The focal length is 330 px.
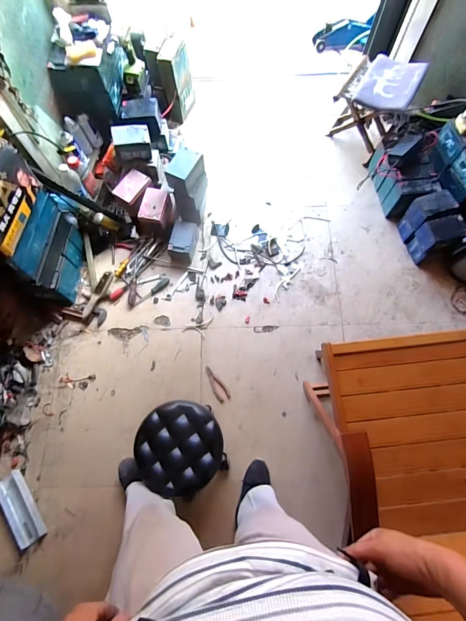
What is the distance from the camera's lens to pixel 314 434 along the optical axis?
1274mm

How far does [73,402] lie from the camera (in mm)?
1304

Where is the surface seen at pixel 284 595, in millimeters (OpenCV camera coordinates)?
(40, 221, 254)

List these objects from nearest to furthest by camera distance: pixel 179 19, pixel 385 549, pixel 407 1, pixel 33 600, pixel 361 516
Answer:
pixel 385 549, pixel 361 516, pixel 33 600, pixel 407 1, pixel 179 19

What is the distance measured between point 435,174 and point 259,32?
5.106 feet

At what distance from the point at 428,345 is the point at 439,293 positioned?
546 mm

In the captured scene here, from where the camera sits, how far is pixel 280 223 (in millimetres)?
1555

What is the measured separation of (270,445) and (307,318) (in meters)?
0.539

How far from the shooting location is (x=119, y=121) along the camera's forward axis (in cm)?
148.5

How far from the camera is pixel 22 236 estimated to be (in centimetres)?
110.4

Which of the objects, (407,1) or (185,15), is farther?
(185,15)

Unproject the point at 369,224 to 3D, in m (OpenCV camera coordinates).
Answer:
(0.649, -0.410, 1.562)

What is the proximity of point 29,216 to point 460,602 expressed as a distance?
134.9 centimetres

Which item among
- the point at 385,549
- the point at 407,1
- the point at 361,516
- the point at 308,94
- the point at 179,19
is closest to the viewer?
the point at 385,549

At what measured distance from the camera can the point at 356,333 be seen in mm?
1403

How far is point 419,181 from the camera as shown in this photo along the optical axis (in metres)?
1.403

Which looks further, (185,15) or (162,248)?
(185,15)

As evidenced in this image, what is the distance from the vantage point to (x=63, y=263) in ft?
4.476

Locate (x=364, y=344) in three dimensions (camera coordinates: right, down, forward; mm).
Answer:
(408, 107, 1022)

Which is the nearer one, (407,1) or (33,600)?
(33,600)

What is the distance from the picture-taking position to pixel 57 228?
129.5 cm

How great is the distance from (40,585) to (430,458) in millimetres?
1262

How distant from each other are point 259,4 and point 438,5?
1.238m
